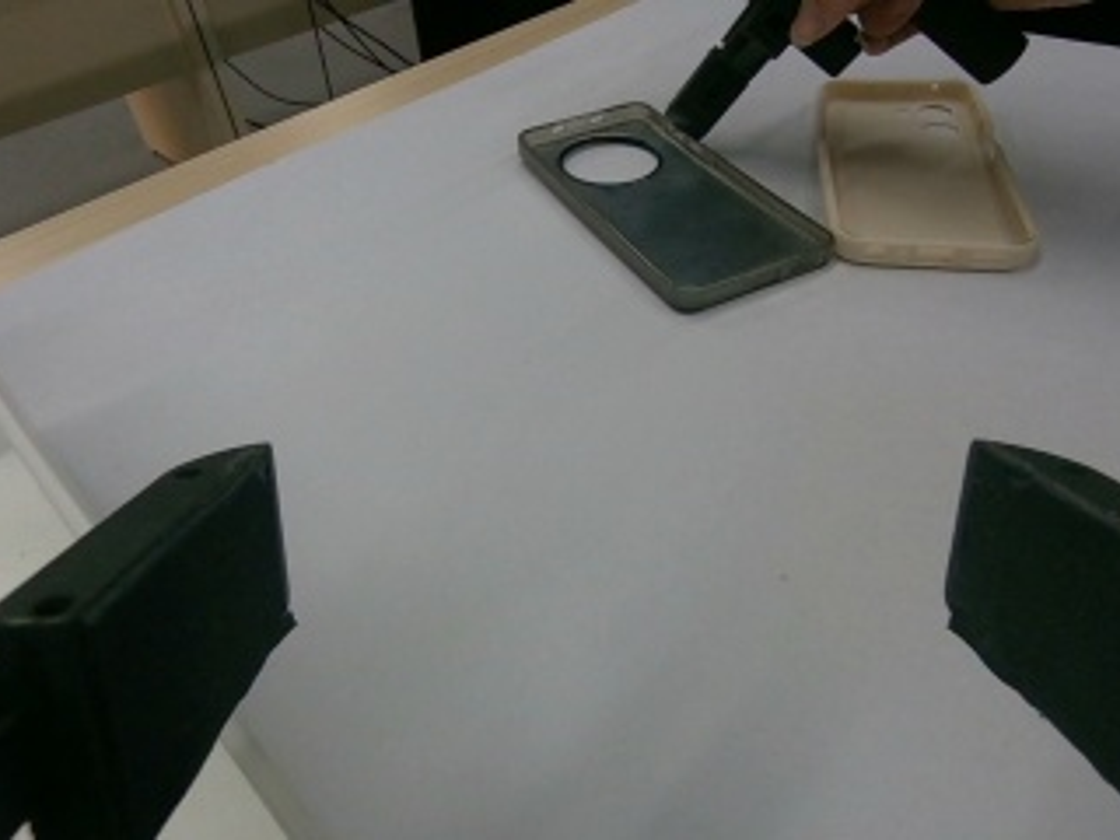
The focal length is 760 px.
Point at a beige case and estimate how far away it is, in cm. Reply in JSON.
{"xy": [925, 208], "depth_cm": 34.3}
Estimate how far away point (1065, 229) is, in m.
0.33
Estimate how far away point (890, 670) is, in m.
0.19
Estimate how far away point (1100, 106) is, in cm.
40.1
